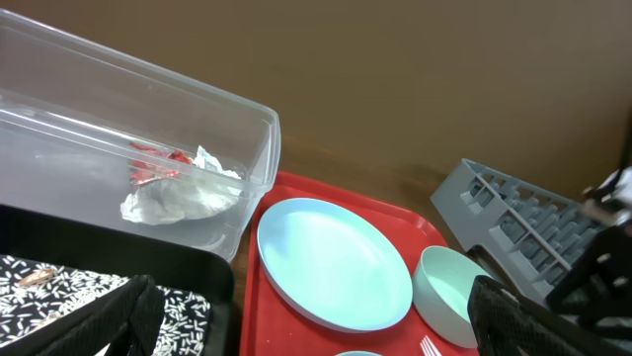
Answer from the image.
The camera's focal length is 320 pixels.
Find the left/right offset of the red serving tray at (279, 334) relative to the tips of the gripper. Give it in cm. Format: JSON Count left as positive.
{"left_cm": 3.0}
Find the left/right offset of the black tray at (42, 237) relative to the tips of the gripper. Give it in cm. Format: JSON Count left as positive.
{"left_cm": 20.1}
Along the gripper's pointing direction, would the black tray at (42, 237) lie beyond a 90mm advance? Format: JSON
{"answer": true}
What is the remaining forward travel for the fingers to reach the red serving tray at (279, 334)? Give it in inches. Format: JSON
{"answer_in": 4.4}
